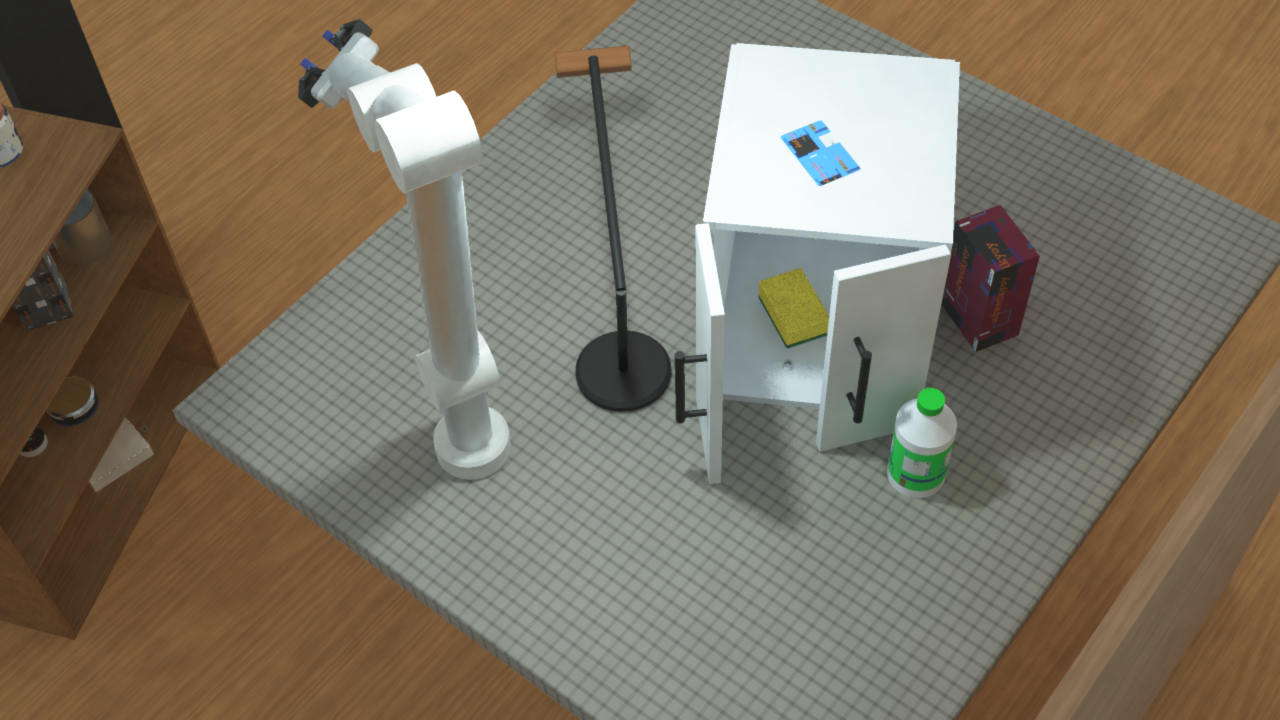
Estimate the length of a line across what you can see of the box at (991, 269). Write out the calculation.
Actual size ~ 18.2 cm
Opposite edges: (979, 350), (1002, 207)
Apparent size = sqrt((1002 - 979)**2 + (350 - 207)**2) = 145 px
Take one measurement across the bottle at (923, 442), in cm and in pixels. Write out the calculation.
Actual size ~ 6.6 cm
Opposite edges: (893, 436), (951, 448)
Apparent size = sqrt((951 - 893)**2 + (448 - 436)**2) = 59 px
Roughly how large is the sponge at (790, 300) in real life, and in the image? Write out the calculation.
Actual size ~ 9.7 cm
Opposite edges: (776, 275), (811, 339)
Apparent size = sqrt((811 - 776)**2 + (339 - 275)**2) = 73 px
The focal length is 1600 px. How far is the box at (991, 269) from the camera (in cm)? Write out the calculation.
Depth = focal length * actual size / apparent size = 1600 * 18.2 / 145 = 200.8 cm
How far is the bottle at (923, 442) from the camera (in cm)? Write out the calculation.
Depth = focal length * actual size / apparent size = 1600 * 6.6 / 59 = 179.0 cm
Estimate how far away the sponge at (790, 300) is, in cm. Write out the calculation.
Depth = focal length * actual size / apparent size = 1600 * 9.7 / 73 = 212.6 cm
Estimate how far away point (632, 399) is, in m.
1.962
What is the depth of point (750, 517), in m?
1.879
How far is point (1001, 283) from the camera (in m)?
1.909
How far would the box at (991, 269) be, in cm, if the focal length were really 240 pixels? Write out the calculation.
Depth = focal length * actual size / apparent size = 240 * 18.2 / 145 = 30.1 cm
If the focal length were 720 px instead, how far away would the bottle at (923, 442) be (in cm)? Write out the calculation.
Depth = focal length * actual size / apparent size = 720 * 6.6 / 59 = 80.5 cm
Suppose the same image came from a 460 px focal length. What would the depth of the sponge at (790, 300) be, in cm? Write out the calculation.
Depth = focal length * actual size / apparent size = 460 * 9.7 / 73 = 61.1 cm
